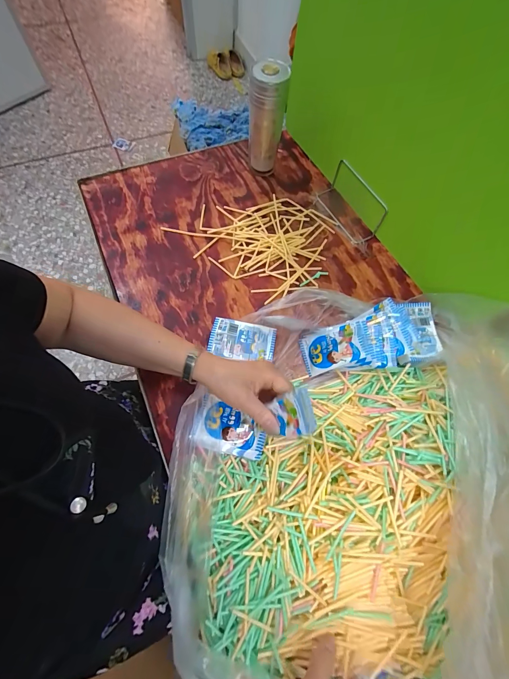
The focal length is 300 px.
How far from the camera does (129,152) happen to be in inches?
61.41

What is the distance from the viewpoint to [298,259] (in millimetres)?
575

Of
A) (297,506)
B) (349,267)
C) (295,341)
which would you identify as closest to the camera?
(297,506)

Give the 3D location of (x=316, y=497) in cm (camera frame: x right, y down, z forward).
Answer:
(7.6, 19.3, 37.5)

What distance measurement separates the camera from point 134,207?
60.8cm

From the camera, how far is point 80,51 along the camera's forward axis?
1.901 meters

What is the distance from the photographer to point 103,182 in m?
0.634

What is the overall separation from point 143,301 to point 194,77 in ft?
6.195

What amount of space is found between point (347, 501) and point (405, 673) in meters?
0.195

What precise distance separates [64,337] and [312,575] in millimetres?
406

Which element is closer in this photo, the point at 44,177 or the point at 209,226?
the point at 209,226

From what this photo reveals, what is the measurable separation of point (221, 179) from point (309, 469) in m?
0.596

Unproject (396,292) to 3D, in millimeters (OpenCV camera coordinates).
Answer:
(269, -91, 566)

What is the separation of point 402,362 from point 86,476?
45.2 cm

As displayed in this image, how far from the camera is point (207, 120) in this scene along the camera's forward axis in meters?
0.953

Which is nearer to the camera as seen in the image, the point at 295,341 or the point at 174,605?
the point at 174,605

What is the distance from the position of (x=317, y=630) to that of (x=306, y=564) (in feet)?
0.222

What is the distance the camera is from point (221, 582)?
35.7 centimetres

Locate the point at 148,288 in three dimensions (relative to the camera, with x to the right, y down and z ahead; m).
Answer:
(-0.193, -0.093, 0.546)

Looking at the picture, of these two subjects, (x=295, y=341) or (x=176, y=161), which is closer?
(x=295, y=341)

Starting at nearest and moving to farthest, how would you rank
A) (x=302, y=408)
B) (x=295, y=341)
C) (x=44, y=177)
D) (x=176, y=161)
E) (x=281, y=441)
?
(x=302, y=408)
(x=281, y=441)
(x=295, y=341)
(x=176, y=161)
(x=44, y=177)

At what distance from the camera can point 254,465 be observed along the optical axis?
1.376 feet

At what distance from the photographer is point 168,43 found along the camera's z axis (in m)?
1.924
